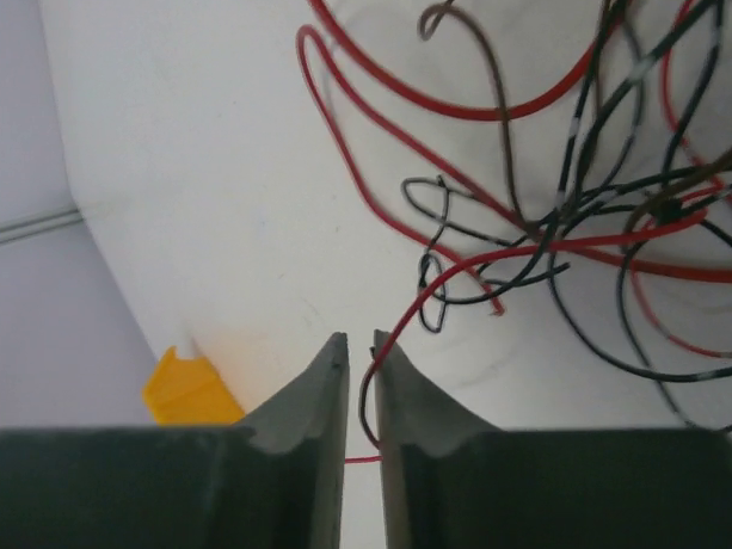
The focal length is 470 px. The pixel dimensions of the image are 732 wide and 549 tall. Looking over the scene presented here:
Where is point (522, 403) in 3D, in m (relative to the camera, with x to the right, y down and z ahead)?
(0.067, 0.056, 0.198)

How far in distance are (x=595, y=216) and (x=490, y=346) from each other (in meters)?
0.076

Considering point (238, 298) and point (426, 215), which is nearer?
point (426, 215)

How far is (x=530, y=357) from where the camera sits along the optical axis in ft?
0.616

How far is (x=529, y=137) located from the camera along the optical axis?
0.160 m

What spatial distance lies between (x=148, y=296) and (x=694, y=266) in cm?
65.7

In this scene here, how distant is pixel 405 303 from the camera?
237mm

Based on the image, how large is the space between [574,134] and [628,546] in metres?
0.137

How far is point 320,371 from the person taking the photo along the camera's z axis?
0.346 ft

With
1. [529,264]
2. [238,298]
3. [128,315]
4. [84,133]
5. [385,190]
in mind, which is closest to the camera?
[529,264]

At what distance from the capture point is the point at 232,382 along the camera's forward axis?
0.487m

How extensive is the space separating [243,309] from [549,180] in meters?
0.300

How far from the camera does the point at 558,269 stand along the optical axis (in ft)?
0.541

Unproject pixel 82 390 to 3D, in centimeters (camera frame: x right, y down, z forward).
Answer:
(-49.4, 20.3, 79.9)

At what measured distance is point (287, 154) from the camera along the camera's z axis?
0.275 metres

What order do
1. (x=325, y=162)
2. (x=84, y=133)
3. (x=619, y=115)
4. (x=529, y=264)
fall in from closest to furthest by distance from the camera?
(x=619, y=115), (x=529, y=264), (x=325, y=162), (x=84, y=133)

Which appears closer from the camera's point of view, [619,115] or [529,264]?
[619,115]

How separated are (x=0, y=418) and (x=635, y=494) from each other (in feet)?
3.102

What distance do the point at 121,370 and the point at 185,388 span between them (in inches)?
17.18

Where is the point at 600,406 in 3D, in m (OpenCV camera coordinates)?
(0.087, 0.049, 0.171)

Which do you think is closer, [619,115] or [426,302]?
[619,115]

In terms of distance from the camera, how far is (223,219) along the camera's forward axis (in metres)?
0.371

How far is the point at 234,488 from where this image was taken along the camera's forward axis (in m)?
0.031
